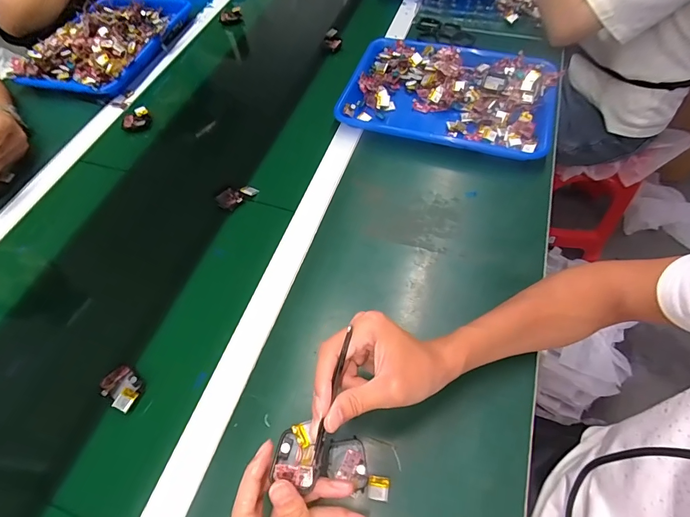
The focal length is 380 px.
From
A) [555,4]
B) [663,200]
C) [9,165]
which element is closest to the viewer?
[9,165]

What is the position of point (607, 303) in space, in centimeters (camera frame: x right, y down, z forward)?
(26.8, 4.6, 39.1)

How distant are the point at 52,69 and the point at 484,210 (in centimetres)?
85.2

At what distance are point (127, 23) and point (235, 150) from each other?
623mm

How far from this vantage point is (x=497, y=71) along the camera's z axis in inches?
25.96

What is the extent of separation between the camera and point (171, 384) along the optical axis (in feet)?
1.485

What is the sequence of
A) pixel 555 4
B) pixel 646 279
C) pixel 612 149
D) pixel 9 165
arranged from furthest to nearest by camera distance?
pixel 612 149, pixel 555 4, pixel 9 165, pixel 646 279

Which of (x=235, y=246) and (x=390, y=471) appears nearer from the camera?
(x=390, y=471)

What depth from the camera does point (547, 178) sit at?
0.561 meters

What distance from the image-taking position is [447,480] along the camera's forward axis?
36.7cm

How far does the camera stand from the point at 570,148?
89.5cm

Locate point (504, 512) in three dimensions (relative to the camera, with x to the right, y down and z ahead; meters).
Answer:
(0.145, 0.231, 0.349)

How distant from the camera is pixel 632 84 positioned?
2.657 ft

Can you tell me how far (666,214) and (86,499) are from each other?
1624 millimetres

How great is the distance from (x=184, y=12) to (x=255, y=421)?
85.8 centimetres

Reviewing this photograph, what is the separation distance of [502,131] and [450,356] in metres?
0.408

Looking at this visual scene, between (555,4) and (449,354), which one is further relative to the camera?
(555,4)

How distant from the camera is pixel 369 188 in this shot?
556mm

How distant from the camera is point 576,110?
90.1cm

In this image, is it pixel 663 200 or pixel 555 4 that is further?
pixel 663 200

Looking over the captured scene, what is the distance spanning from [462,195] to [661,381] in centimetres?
97.5

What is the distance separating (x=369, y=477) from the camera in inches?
14.31

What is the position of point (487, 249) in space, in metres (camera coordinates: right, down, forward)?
(0.186, -0.012, 0.501)
